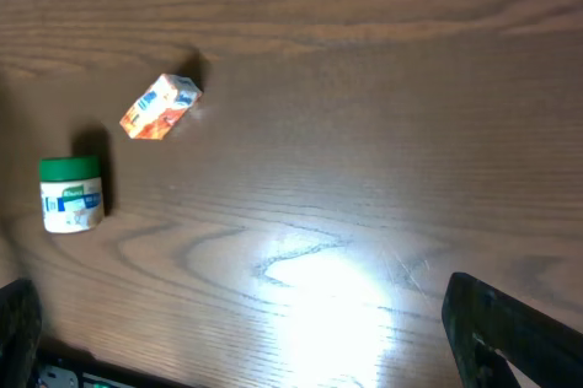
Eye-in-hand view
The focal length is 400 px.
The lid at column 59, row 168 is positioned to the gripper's left.
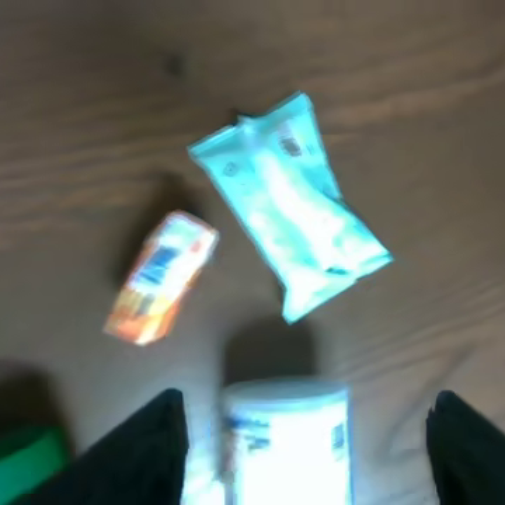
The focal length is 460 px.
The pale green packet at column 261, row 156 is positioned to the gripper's left.
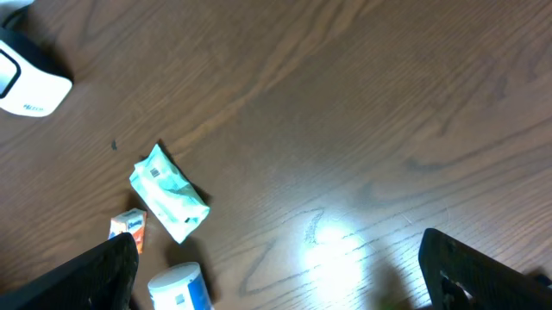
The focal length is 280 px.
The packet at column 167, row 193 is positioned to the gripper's left.
